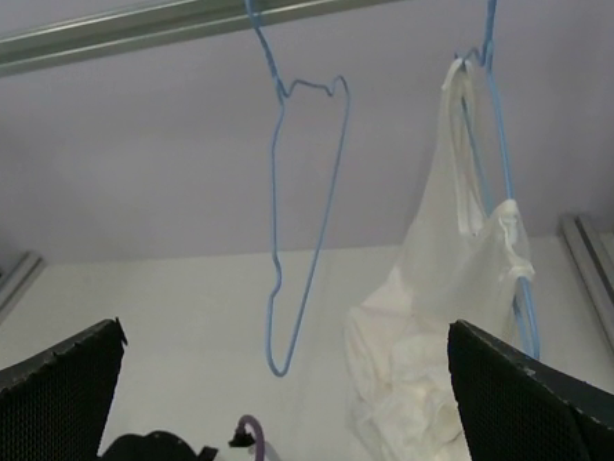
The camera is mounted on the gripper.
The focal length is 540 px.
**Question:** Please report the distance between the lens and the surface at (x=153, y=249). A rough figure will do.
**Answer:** Close to 1.02 metres.

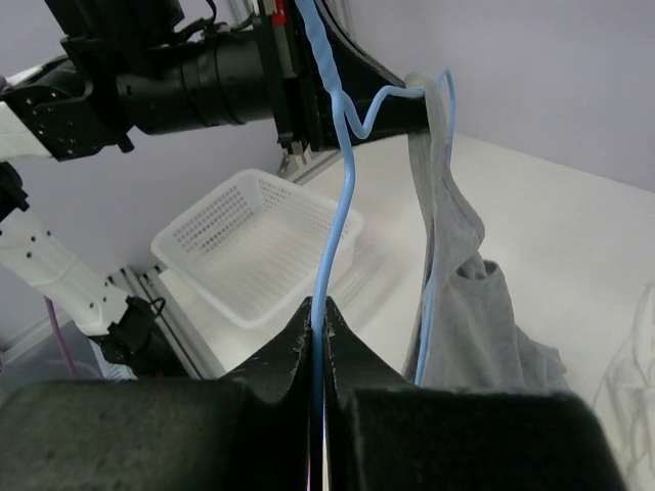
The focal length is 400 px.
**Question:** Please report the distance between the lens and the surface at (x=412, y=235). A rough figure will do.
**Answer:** Close to 0.73 metres.

